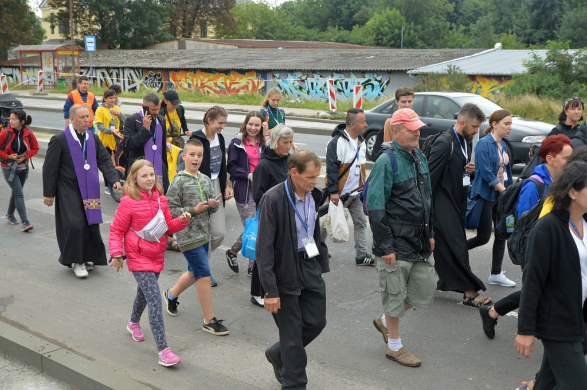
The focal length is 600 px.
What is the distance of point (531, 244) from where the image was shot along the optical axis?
3.25 meters

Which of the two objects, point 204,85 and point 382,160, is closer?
point 382,160

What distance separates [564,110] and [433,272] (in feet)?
11.9

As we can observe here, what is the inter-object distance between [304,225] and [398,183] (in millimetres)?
968

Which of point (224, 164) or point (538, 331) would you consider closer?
point (538, 331)

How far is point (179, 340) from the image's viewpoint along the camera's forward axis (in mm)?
5195

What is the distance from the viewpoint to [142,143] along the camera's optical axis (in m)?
7.57

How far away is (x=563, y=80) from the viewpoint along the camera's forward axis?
885 inches

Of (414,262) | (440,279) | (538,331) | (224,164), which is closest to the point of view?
(538,331)

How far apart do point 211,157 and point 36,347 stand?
2.74 metres

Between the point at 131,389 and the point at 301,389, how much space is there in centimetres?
120

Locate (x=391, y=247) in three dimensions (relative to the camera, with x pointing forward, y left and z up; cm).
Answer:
(448, -73, -39)

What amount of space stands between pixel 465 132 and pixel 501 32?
223ft

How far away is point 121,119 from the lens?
404 inches

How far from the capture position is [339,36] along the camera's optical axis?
234 ft

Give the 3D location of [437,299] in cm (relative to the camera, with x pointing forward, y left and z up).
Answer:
(607, -144, -105)

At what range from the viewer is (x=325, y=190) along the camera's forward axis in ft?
21.7

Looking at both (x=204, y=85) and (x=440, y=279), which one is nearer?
(x=440, y=279)

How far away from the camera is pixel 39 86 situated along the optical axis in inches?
1527

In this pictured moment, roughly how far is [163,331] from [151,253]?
613mm

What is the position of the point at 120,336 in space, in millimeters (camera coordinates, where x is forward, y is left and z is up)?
(5242, 1505, -1232)

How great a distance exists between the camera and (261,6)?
74.2m

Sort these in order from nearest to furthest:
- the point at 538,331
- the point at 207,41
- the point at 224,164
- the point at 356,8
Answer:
the point at 538,331
the point at 224,164
the point at 207,41
the point at 356,8
